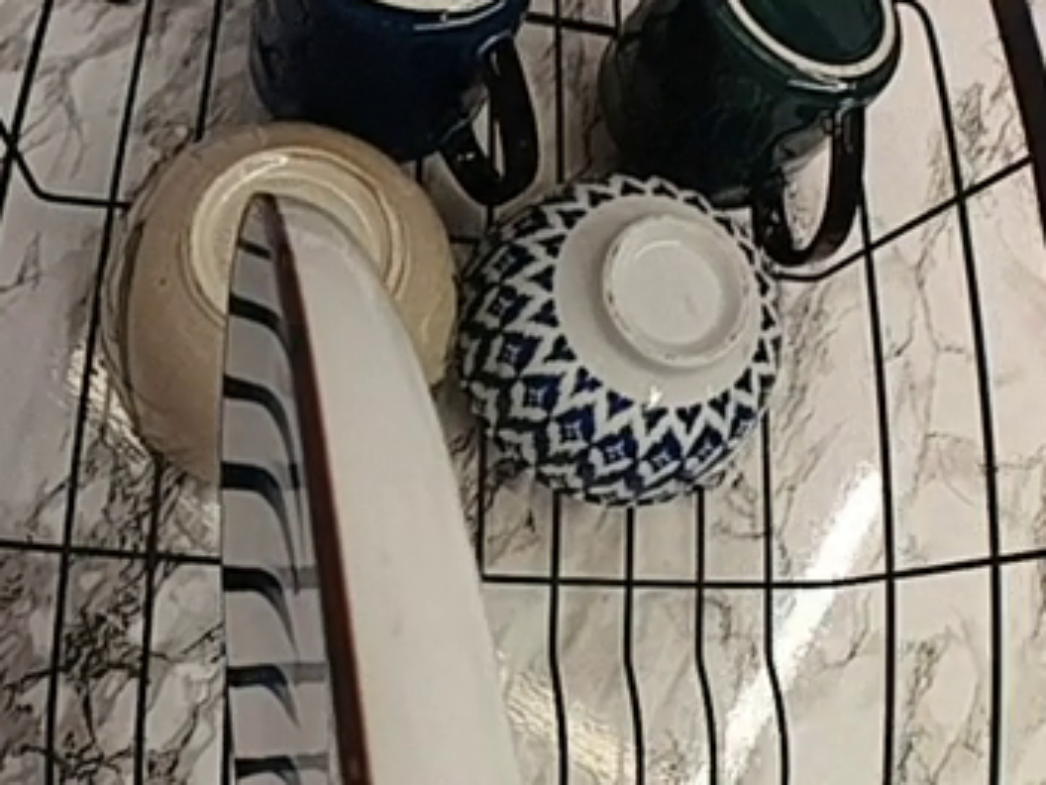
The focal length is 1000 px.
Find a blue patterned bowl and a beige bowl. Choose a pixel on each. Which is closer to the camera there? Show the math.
Blue patterned bowl: pixel (619, 343), depth ~ 29.1 cm
Beige bowl: pixel (170, 313), depth ~ 25.8 cm
Compare the depths: 25.8 < 29.1
Closer to the camera: beige bowl
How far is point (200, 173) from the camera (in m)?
0.265
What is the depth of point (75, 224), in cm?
33.9
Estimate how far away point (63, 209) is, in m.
0.340
